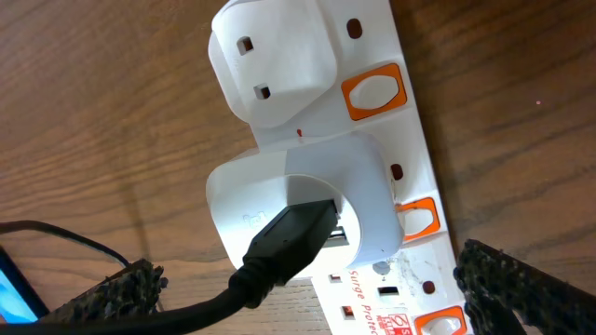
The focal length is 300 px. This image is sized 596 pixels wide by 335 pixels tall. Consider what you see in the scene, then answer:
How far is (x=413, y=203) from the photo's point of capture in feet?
0.394

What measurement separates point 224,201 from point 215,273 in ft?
0.396

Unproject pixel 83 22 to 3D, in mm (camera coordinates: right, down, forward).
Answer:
(-120, -81, 170)

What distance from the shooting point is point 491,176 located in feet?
0.424

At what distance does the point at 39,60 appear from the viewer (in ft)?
0.624

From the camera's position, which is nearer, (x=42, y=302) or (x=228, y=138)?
(x=228, y=138)

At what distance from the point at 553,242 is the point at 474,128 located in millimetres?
62

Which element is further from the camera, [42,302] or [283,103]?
[42,302]

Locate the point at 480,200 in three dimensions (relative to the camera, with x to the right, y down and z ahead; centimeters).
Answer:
(8.3, 1.5, 13.4)

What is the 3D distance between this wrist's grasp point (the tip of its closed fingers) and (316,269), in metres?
0.011

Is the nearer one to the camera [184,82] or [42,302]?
[184,82]

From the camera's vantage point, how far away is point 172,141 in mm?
178

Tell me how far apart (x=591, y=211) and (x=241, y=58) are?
15.4 centimetres

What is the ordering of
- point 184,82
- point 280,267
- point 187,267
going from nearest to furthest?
point 280,267 → point 184,82 → point 187,267

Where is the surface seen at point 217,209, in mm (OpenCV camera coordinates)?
(-28, 16, 108)

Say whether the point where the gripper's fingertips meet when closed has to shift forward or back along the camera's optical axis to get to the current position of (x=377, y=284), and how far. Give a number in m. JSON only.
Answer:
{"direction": "forward", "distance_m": 0.039}

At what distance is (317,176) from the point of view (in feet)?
0.293

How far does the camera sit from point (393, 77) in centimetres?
10.8

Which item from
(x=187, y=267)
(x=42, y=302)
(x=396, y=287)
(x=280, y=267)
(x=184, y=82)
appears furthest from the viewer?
(x=42, y=302)

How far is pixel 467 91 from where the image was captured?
0.121m

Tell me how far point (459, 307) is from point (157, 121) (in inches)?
7.17

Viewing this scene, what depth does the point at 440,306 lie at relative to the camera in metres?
0.131

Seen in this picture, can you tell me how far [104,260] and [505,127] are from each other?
282 mm

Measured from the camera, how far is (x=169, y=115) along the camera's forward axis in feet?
0.567

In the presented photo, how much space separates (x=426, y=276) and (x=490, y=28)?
3.98 inches

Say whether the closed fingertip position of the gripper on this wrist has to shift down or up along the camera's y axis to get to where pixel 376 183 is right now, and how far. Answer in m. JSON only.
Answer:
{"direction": "up", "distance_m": 0.030}

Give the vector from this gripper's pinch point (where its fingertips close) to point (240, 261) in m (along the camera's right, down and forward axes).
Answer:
(-0.020, 0.001, 0.018)
